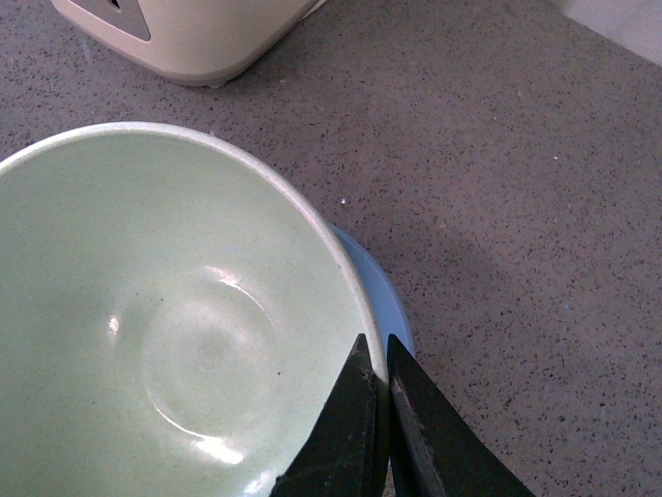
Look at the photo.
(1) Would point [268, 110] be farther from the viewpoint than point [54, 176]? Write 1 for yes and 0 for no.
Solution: 1
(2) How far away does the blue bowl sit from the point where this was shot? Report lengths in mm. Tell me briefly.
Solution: It's about 179 mm away.
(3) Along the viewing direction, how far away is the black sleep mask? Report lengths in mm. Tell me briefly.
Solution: I can't see the black sleep mask here.
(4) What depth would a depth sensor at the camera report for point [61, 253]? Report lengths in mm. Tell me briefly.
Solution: Roughly 130 mm from the viewpoint.
